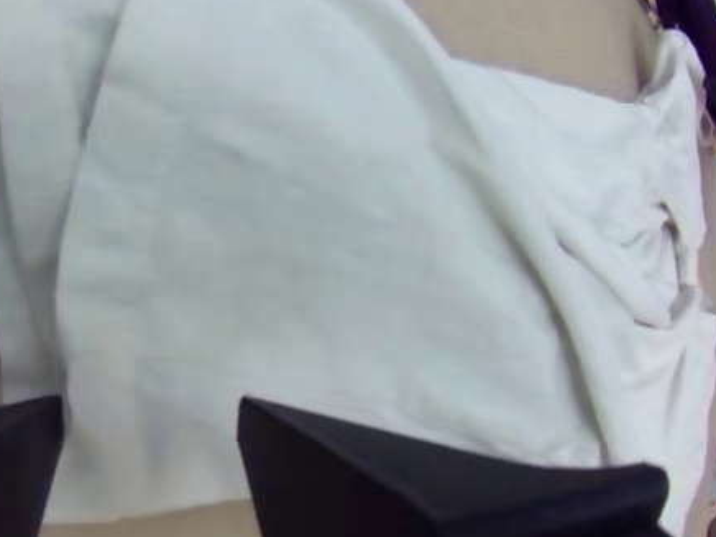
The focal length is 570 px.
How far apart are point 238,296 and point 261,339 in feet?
0.05

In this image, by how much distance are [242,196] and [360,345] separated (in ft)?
0.20

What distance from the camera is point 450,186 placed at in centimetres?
20.8

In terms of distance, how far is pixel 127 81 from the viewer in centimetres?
13.2

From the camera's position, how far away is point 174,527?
0.14 metres

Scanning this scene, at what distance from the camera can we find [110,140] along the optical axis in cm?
12.9

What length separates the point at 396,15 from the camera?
19.2 centimetres

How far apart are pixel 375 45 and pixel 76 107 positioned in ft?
0.35

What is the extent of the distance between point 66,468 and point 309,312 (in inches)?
3.20

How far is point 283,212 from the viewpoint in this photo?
0.526ft

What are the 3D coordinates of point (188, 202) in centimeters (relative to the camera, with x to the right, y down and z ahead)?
(-4.4, -1.7, 14.1)

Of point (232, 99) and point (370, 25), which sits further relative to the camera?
point (370, 25)

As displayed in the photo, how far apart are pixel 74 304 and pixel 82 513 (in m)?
0.05

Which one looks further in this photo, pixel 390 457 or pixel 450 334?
pixel 450 334

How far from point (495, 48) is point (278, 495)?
255 millimetres

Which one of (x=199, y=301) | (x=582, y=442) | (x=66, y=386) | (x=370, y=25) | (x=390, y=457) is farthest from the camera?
(x=582, y=442)

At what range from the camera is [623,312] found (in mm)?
311

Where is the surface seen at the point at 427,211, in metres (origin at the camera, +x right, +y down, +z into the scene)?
(0.025, -0.019, 0.197)

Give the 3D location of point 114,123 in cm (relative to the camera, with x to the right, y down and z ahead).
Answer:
(-6.0, -3.7, 13.0)

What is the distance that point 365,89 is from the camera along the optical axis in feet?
0.60

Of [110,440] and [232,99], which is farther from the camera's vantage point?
[232,99]

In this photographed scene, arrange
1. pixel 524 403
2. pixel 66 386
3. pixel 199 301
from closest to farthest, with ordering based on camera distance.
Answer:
pixel 66 386
pixel 199 301
pixel 524 403

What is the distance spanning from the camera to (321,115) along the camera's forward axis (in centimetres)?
16.9
